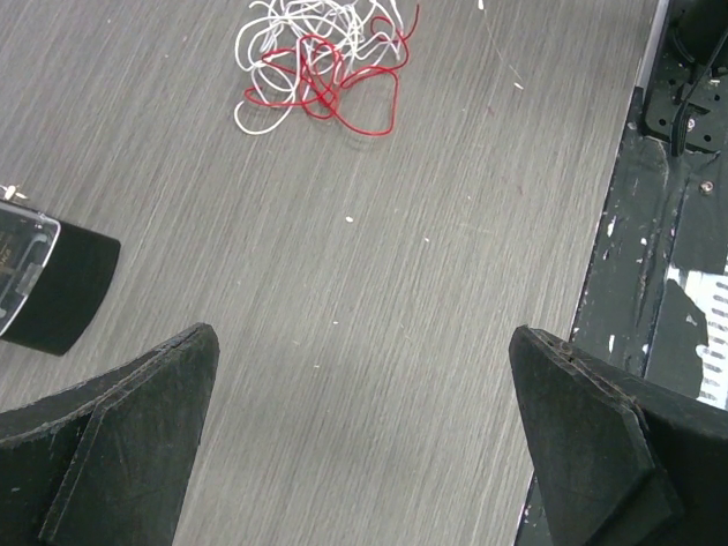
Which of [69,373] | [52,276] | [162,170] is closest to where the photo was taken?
[52,276]

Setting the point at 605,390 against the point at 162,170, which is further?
the point at 162,170

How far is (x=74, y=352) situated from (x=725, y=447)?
397 mm

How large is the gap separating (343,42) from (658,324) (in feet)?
1.115

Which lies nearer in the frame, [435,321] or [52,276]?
[52,276]

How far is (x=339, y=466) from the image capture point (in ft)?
1.161

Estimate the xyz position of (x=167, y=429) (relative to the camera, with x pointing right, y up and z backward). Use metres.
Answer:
(-0.043, -0.035, -0.111)

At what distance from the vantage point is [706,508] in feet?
0.206

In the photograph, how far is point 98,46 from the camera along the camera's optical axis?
0.412m

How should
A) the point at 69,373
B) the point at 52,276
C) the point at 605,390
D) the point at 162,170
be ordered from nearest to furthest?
1. the point at 605,390
2. the point at 52,276
3. the point at 69,373
4. the point at 162,170

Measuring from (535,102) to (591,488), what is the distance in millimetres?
385

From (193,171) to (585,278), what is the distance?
321 mm

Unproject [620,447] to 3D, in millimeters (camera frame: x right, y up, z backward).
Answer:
(44, -30, -84)

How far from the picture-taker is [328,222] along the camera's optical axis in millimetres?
389

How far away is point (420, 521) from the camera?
34.8 centimetres

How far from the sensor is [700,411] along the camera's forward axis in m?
0.082

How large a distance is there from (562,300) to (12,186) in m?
0.407

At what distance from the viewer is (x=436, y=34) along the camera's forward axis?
0.425 m

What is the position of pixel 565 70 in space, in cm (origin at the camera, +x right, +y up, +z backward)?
(17.5, 17.5, -42.3)

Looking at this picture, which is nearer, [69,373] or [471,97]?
[69,373]

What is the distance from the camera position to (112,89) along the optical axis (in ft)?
1.329

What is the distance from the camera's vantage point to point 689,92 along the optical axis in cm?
40.6

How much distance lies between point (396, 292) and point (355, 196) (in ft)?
0.270
